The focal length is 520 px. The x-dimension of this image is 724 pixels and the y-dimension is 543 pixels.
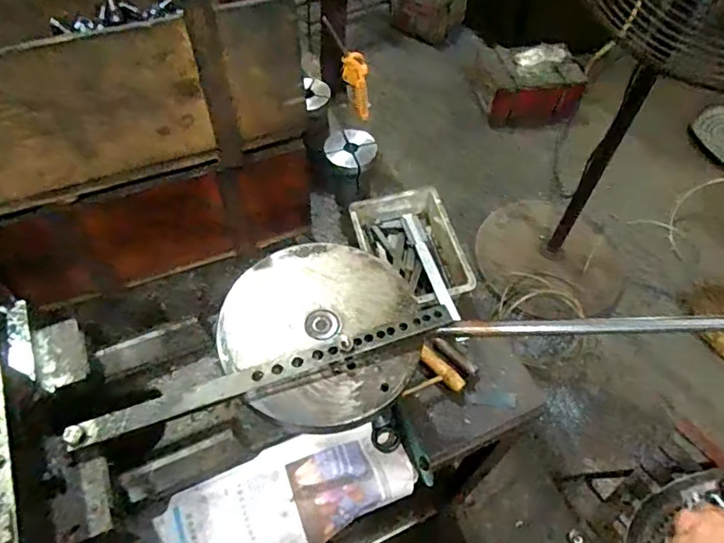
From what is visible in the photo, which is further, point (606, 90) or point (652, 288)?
point (606, 90)

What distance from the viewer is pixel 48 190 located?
0.51 metres

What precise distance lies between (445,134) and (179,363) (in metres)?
1.64

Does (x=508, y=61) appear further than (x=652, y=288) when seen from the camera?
Yes

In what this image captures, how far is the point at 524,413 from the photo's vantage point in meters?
0.59

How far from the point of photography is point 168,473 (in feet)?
1.42

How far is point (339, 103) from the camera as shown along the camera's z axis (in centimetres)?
86.9

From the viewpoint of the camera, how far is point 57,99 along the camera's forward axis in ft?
1.49

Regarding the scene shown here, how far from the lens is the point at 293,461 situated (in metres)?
0.52

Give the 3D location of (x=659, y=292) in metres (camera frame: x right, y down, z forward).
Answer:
(0.922, 0.065, 1.567)

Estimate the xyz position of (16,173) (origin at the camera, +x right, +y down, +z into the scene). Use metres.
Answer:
(-0.311, -0.088, 0.483)

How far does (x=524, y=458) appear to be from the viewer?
1.26 metres

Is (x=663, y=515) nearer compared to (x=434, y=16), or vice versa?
(x=663, y=515)

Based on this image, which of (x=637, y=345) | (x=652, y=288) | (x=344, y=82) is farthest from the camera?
(x=652, y=288)

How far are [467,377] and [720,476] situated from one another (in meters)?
0.32

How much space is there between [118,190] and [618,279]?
1.47 m

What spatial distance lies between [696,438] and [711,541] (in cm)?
19.7

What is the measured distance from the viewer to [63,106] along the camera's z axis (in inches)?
18.03

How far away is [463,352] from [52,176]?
0.48 m

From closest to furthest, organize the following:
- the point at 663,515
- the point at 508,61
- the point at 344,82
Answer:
the point at 663,515 < the point at 344,82 < the point at 508,61

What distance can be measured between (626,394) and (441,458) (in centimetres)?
101.6

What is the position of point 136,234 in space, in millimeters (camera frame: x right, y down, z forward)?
(-259, -43, 610)

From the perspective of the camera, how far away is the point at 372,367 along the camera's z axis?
47.1cm
